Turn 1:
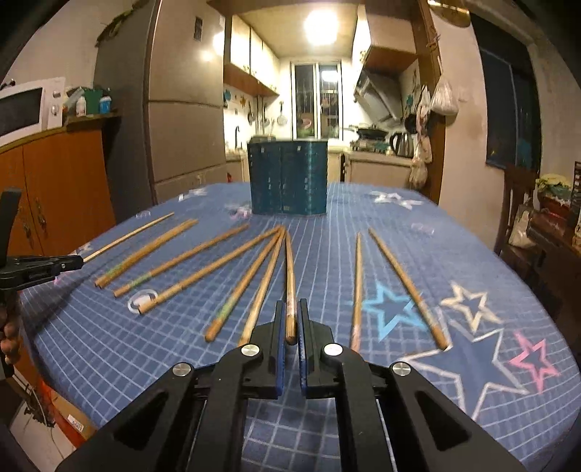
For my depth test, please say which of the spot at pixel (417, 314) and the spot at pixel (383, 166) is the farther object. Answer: spot at pixel (383, 166)
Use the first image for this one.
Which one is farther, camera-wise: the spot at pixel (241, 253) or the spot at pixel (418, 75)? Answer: spot at pixel (418, 75)
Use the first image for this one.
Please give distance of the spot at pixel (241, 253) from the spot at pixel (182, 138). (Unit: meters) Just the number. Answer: 0.860
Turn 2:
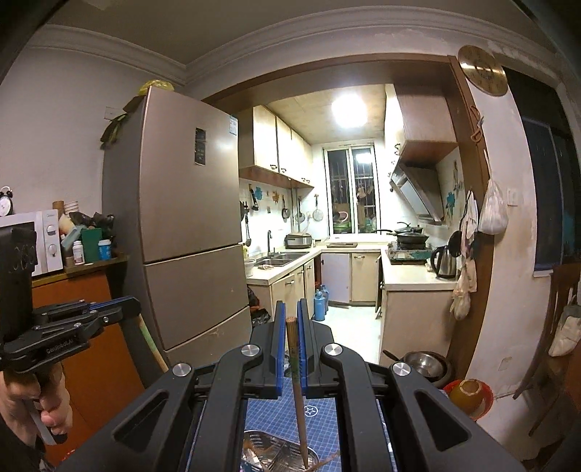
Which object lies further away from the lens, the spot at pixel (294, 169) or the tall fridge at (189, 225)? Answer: spot at pixel (294, 169)
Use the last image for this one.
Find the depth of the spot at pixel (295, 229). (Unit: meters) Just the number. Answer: 3.393
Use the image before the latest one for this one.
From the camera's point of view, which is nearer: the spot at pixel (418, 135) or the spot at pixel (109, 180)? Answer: spot at pixel (109, 180)
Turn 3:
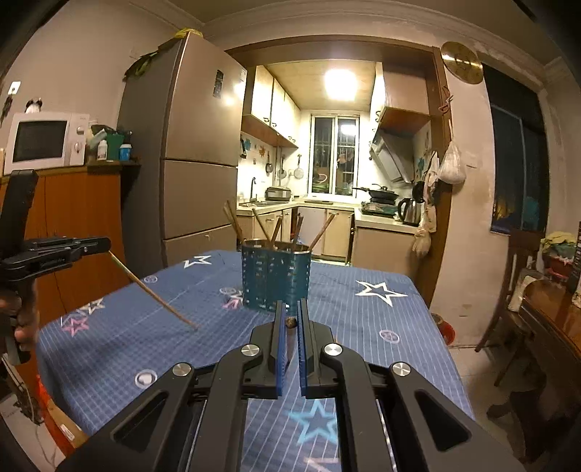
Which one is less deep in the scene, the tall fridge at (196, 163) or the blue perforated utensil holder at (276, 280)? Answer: blue perforated utensil holder
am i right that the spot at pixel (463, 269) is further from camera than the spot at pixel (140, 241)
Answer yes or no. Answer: yes
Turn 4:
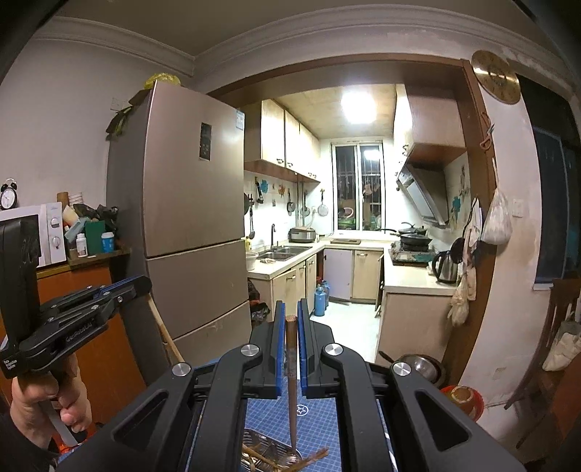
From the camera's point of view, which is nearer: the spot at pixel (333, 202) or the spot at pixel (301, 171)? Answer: spot at pixel (301, 171)
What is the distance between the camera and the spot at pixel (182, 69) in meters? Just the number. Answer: 1.186
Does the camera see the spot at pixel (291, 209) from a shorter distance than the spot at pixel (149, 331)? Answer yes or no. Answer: no
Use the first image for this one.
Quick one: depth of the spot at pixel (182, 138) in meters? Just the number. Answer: 0.837
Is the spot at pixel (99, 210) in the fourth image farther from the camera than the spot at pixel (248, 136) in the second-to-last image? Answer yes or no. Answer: no
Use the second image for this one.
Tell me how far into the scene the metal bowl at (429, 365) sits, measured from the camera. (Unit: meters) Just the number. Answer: 1.093
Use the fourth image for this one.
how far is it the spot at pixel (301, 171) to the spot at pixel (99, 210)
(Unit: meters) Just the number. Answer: 2.133
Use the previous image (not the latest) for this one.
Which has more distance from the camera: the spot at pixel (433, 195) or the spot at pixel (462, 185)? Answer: spot at pixel (433, 195)
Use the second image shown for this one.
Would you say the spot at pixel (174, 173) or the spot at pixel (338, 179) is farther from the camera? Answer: spot at pixel (338, 179)
